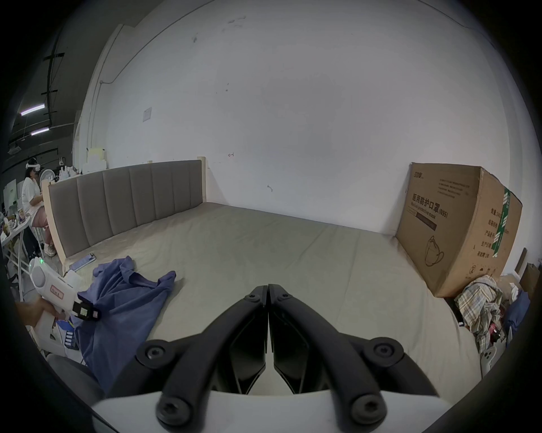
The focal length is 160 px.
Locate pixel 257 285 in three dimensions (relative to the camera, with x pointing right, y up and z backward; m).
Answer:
(-0.040, -0.205, -0.454)

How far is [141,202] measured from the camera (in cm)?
74.2

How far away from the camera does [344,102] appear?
29.72 inches

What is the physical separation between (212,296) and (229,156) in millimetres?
1025

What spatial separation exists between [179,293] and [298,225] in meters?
0.714

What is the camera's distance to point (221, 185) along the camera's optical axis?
124.2 centimetres

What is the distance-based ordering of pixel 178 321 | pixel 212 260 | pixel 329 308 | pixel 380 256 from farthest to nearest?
pixel 380 256 > pixel 212 260 > pixel 329 308 > pixel 178 321

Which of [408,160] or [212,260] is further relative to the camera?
[408,160]

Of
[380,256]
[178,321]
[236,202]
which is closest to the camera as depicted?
[178,321]

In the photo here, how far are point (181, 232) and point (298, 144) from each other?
852 mm

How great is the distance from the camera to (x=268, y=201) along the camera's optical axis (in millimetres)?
1139

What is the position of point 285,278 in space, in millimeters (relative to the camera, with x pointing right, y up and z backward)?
(46, -199, -489)

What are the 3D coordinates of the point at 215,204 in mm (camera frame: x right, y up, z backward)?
(-450, 104, -1248)

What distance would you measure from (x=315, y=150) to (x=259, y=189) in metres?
0.472

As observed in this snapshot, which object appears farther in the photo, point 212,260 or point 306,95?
point 306,95

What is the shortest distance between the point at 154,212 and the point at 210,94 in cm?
104.8

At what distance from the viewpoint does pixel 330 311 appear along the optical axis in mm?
363

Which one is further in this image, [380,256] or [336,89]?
[336,89]

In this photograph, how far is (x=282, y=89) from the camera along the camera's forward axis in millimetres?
855

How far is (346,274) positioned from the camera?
1.674ft

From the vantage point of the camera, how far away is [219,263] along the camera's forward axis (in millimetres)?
535

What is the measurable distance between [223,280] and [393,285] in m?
0.589

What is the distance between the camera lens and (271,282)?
1.547ft
